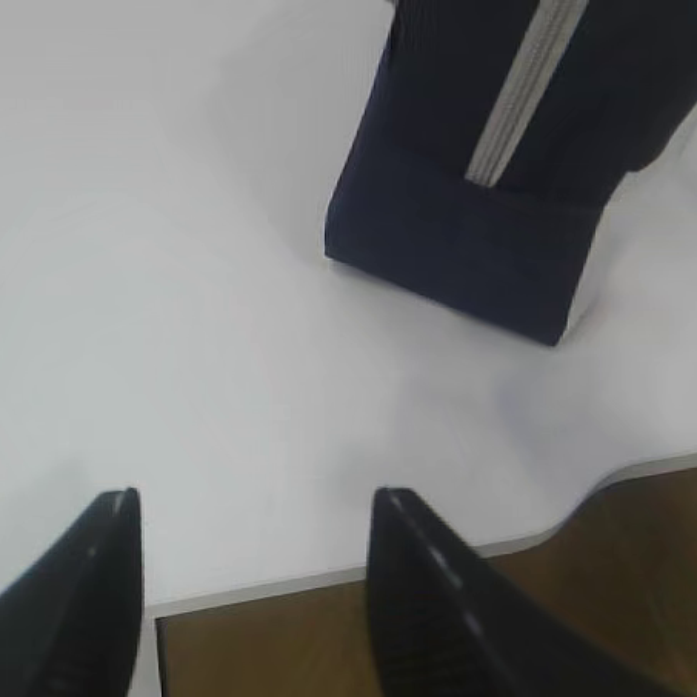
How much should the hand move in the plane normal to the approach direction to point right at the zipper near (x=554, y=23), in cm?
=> right: 10.9 and up: 8.1
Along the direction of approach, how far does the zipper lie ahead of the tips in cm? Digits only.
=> 19.7
